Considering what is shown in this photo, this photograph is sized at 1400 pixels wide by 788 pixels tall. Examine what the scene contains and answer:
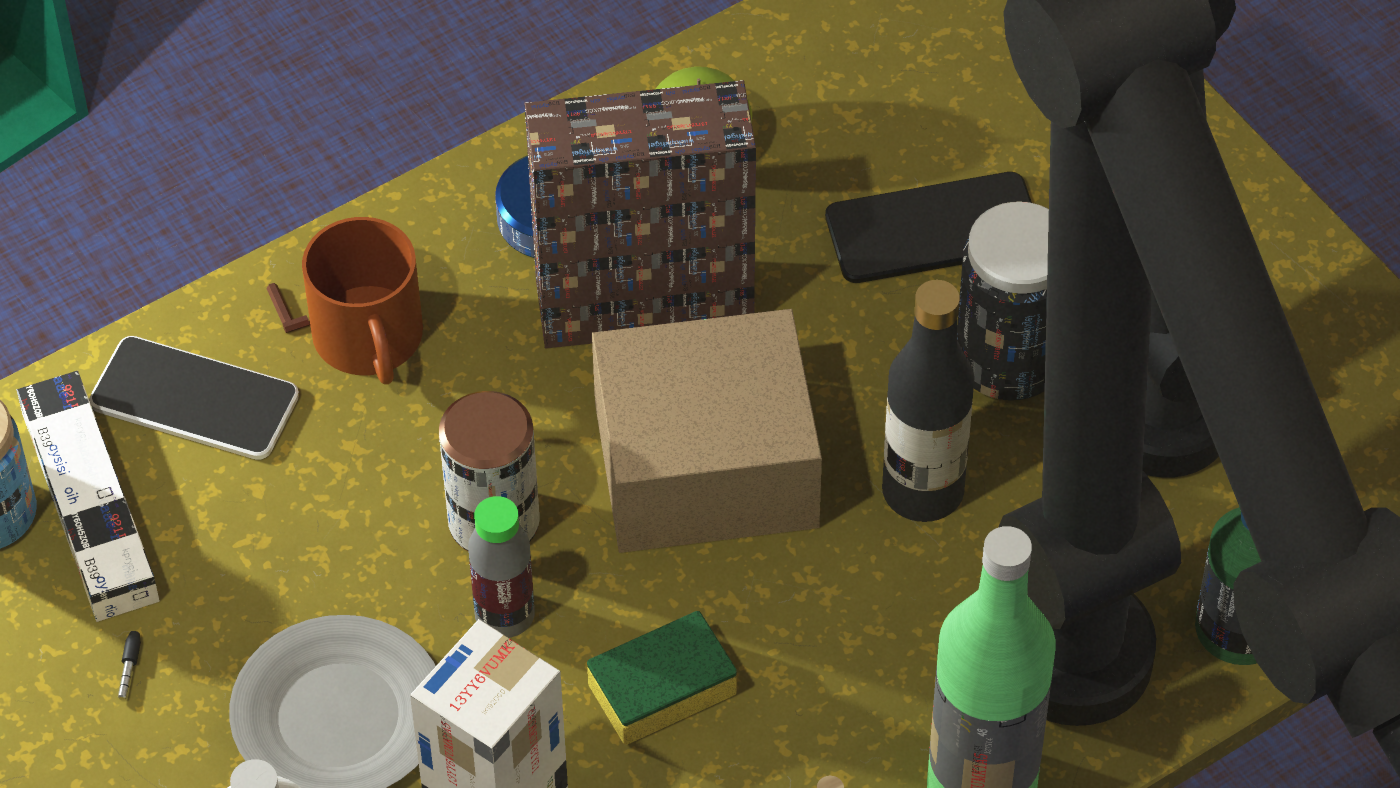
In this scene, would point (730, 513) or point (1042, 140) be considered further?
point (1042, 140)

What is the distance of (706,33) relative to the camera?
10.137 feet

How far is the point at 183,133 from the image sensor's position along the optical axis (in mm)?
3878

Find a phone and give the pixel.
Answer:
(194,397)

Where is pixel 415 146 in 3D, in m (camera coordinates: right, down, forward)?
(-0.282, -0.246, 3.867)

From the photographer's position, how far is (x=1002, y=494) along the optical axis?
283.3 centimetres

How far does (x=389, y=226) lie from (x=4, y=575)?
0.378 m

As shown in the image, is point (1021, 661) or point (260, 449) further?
point (260, 449)

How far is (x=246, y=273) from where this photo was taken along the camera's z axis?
295.4 cm

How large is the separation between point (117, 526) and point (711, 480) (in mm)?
426

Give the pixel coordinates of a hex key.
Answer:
(284, 310)

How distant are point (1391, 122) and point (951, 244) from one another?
3.477 feet

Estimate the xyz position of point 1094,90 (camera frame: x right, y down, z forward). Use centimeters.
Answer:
(22.5, -17.3, 222.3)

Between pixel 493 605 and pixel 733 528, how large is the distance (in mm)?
190

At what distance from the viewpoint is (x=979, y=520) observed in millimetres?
2820

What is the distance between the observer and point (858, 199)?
298.2 centimetres

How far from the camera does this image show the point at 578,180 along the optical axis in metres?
2.753

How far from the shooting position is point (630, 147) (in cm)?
274.9

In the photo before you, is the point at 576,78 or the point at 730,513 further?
the point at 576,78
